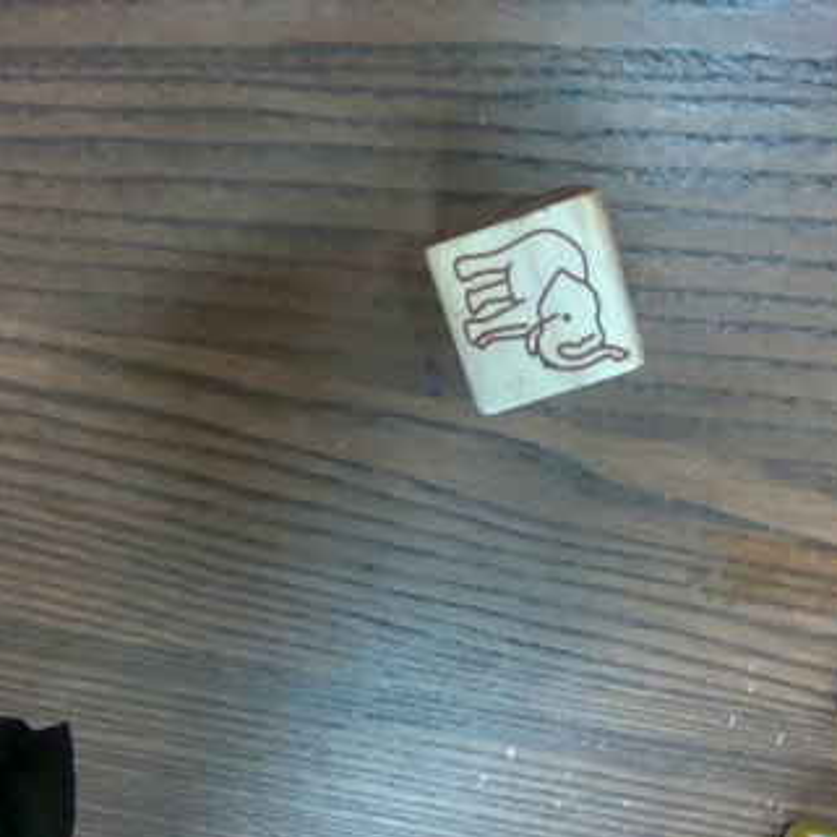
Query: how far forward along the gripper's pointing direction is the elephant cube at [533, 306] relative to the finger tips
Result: 6.6cm
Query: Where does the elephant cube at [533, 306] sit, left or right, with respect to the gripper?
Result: Right
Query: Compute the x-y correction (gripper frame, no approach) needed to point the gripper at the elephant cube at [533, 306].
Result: Right by 1.3cm and up by 3.5cm
